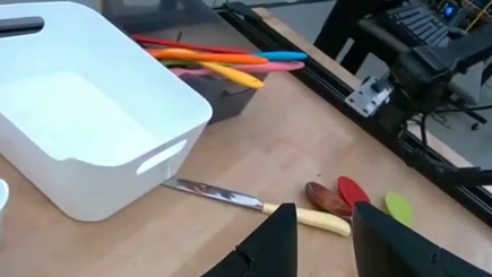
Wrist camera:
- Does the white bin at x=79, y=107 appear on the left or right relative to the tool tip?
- left
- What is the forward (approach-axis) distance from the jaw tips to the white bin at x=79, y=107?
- 271mm
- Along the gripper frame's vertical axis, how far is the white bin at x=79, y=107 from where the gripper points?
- 31mm down
